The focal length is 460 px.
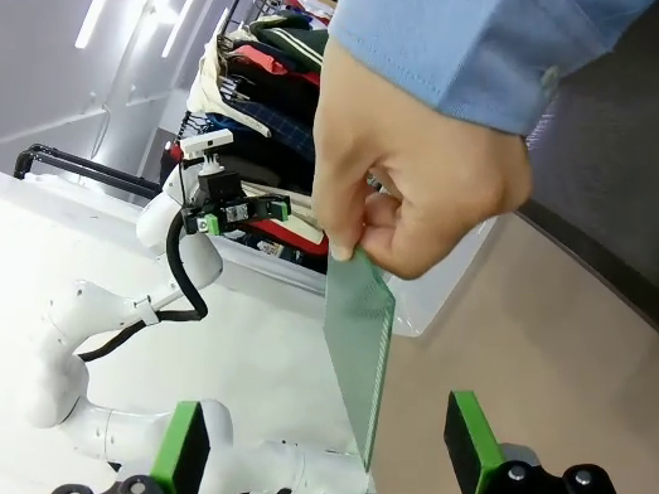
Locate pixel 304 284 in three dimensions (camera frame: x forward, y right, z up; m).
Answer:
(2.166, -0.121, -0.177)

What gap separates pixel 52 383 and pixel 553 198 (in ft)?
2.75

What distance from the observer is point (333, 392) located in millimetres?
2051

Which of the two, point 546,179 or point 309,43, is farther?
point 309,43

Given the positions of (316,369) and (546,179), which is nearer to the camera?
(546,179)

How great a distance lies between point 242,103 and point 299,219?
1.786ft

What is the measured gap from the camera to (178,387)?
1.96 m

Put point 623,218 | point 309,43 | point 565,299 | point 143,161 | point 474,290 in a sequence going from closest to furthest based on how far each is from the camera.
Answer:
1. point 623,218
2. point 565,299
3. point 474,290
4. point 309,43
5. point 143,161

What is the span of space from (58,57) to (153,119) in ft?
10.60

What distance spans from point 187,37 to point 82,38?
320.5 centimetres

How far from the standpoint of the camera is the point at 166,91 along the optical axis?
5756 millimetres

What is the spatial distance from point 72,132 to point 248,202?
327.8 cm

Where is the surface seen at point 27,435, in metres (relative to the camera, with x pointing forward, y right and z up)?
(2.014, -1.722, -1.047)

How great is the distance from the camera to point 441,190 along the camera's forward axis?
0.17 m

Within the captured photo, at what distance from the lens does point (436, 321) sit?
0.63 metres

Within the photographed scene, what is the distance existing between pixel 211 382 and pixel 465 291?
5.404 feet

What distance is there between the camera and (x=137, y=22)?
3.48 m

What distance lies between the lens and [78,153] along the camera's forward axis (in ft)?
11.29

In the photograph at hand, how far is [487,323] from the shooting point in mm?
525

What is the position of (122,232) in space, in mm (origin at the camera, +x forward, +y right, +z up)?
(1815, -886, 71)

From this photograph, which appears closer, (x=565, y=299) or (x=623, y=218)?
(x=623, y=218)

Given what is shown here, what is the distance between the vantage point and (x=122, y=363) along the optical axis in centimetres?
189.2

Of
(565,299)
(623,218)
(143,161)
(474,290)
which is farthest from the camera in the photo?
(143,161)
